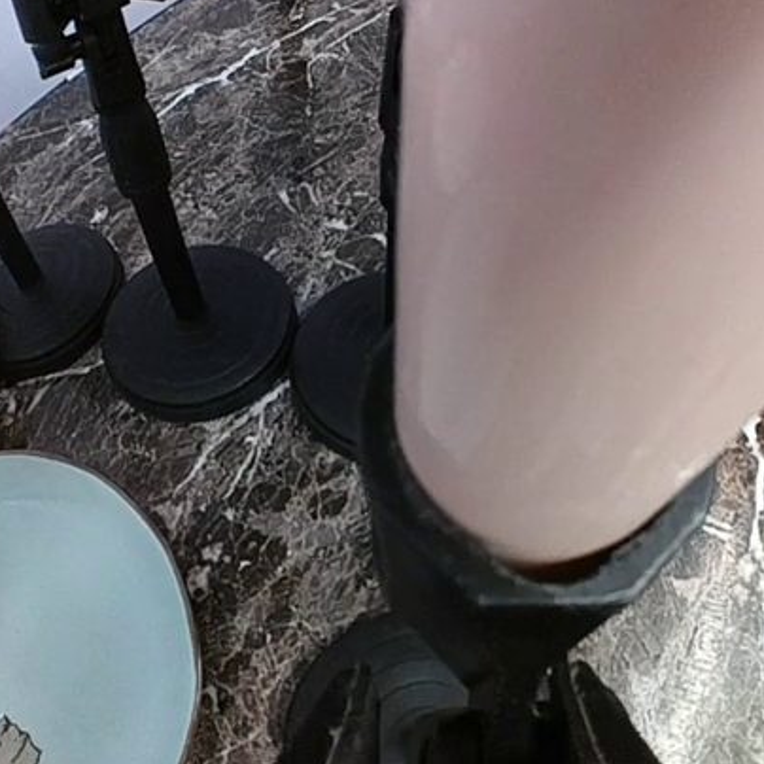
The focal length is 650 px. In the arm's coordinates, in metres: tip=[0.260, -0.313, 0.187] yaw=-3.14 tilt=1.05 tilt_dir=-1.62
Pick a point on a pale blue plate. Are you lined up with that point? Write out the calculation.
Pale blue plate: at (29, 649)
Going straight down, the gripper lands at: (463, 692)
Gap right in the picture ≈ -0.176 m
Gap up in the picture ≈ 0.015 m
Picture right, in the arm's axes = (cos(yaw), sin(yaw)) = (cos(-3.14), sin(-3.14)) = (-1.000, -0.002)
Picture up, in the arm's axes = (-sin(yaw), cos(yaw)) = (0.002, -1.000)
Move = gap right · picture right + gap up · picture up = -0.176 · (-1.000, -0.002) + 0.015 · (0.002, -1.000) = (0.176, -0.015) m
Goal = tip + move = (0.260, -0.313) + (0.176, -0.015) = (0.436, -0.328) m
Length of the move = √(0.176² + (-0.015)²) = 0.177 m
Lined up (within 0.02 m)? 0.177 ≥ 0.02, so no
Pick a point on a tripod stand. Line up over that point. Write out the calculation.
Tripod stand: at (50, 284)
Going straight down, the gripper lands at: (463, 692)
Gap right in the picture ≈ -0.221 m
Gap up in the picture ≈ 0.212 m
Picture right, in the arm's axes = (cos(yaw), sin(yaw)) = (cos(-3.14), sin(-3.14)) = (-1.000, -0.002)
Picture up, in the arm's axes = (-sin(yaw), cos(yaw)) = (0.002, -1.000)
Move = gap right · picture right + gap up · picture up = -0.221 · (-1.000, -0.002) + 0.212 · (0.002, -1.000) = (0.221, -0.212) m
Goal = tip + move = (0.260, -0.313) + (0.221, -0.212) = (0.481, -0.525) m
Length of the move = √(0.221² + (-0.212)²) = 0.306 m
Already lined up (within 0.02 m)? 0.306 ≥ 0.02, so no
